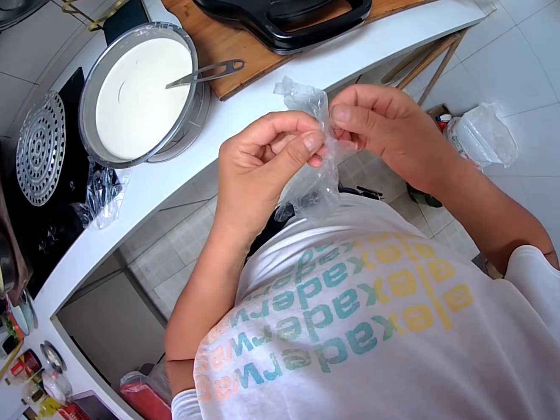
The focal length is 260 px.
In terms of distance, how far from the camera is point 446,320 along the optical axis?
0.137m

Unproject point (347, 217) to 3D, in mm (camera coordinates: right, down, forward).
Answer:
(80, 9, 303)

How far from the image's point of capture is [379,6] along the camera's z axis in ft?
1.352

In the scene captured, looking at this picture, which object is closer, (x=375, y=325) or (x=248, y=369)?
(x=375, y=325)

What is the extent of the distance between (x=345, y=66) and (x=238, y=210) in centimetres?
44.6

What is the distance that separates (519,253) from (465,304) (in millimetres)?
97

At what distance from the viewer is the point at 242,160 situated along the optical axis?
0.589 ft

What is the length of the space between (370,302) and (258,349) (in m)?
0.089

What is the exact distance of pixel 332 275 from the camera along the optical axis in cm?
19.8

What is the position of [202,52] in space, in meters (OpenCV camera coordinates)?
(-0.173, -0.326, 0.459)

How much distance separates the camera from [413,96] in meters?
1.185

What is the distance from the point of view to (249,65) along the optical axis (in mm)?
450

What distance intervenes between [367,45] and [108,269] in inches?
55.62

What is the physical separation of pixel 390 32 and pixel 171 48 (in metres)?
0.481

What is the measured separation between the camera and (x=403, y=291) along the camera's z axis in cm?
16.3

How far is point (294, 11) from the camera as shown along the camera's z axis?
342 mm

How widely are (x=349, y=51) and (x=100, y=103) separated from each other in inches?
21.81

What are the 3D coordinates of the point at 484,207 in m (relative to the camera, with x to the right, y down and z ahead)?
(0.172, 0.000, 0.170)

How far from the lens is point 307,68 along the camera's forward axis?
1.586ft
